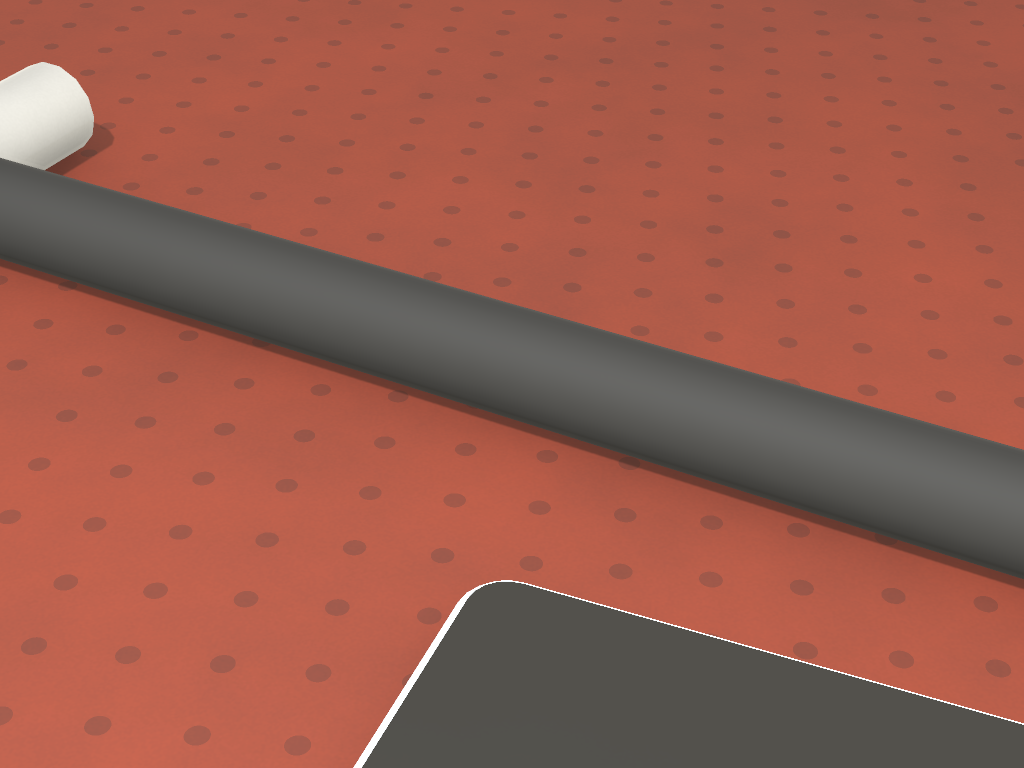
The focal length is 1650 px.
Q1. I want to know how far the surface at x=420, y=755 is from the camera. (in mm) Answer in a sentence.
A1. It's about 281 millimetres away.

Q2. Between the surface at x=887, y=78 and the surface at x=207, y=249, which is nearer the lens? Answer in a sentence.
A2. It's the surface at x=207, y=249.

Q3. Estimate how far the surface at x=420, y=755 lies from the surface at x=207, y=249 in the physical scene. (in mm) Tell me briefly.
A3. Roughly 155 millimetres.

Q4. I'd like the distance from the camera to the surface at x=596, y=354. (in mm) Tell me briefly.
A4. 354 millimetres, roughly.

